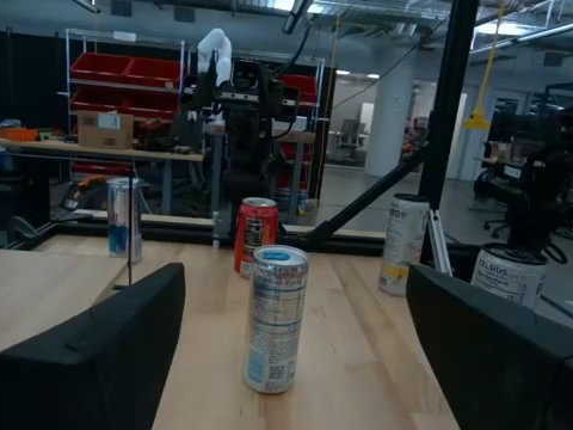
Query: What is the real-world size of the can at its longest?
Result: 14.6 cm
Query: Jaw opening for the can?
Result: 4.8 cm
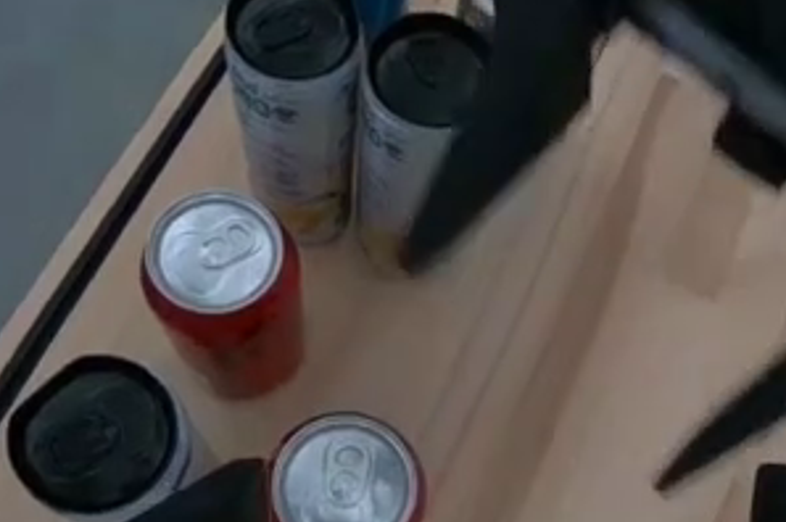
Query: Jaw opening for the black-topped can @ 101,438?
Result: 5.4 cm
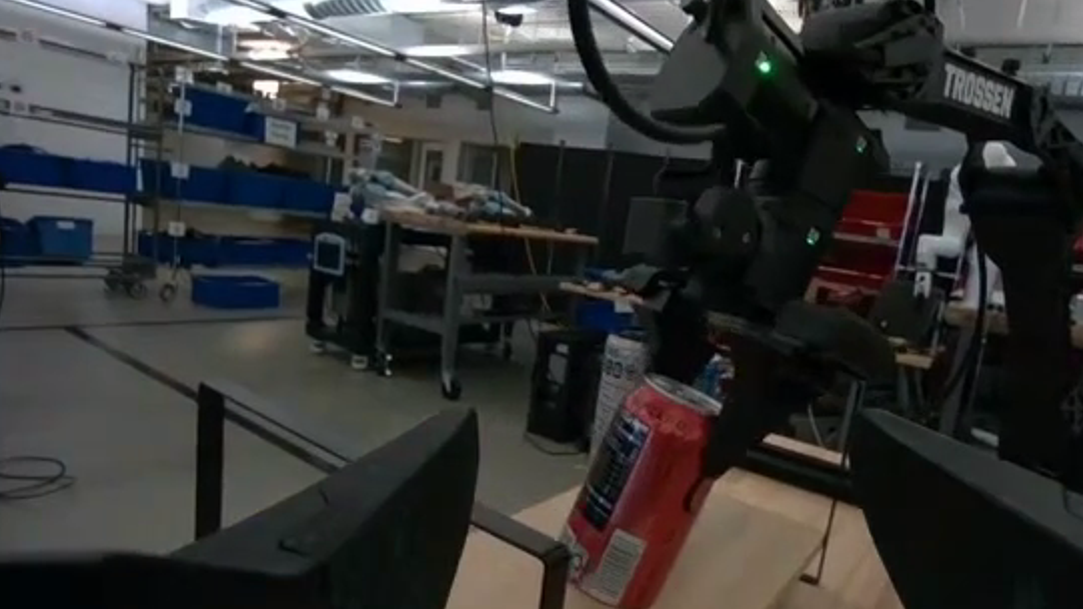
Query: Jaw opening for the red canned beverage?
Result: 6.3 cm
